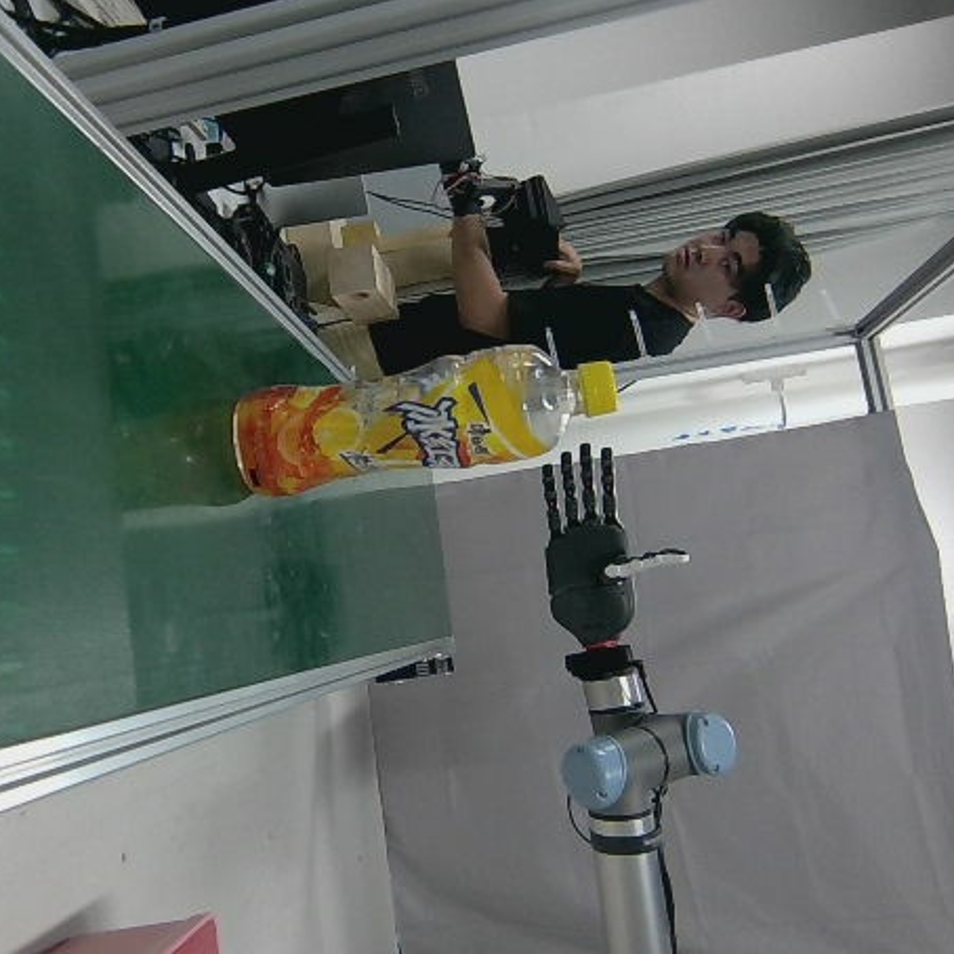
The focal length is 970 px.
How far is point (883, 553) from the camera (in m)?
1.526
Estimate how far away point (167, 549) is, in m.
0.436
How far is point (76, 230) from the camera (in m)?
0.393
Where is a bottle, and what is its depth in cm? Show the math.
Location: (494, 406)
Edges: (417, 369), (433, 464)
Apparent span = √((433 − 417)² + (464 − 369)²) = 96 px
True span ≈ 5.6 cm
Distance from the camera = focal length × true span ÷ apparent span = 970 × 5.6 ÷ 96 = 56.6 cm
